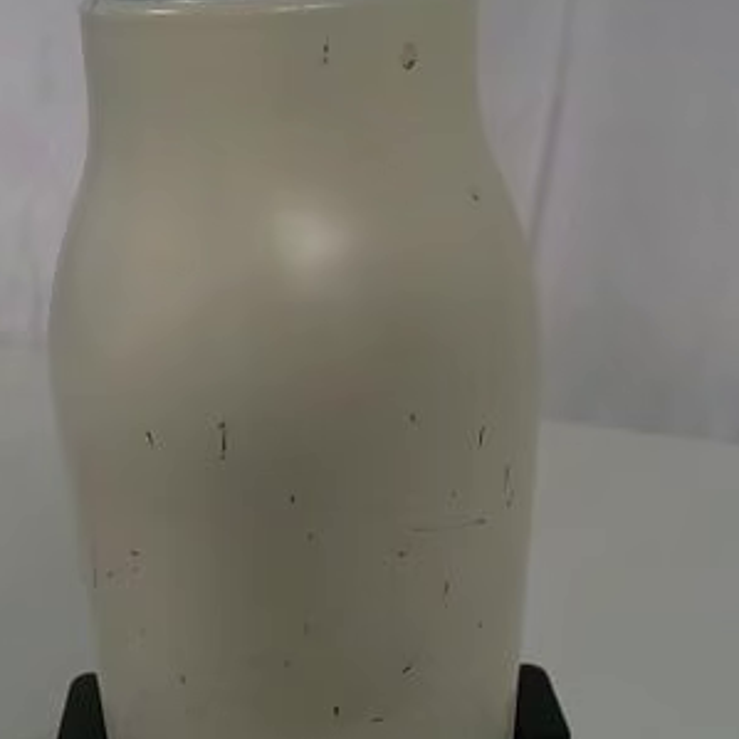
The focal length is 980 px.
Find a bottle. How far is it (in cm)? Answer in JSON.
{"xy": [295, 302], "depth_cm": 10.5}
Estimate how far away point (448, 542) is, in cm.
12.1
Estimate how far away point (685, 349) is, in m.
0.501
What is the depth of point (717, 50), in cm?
44.3
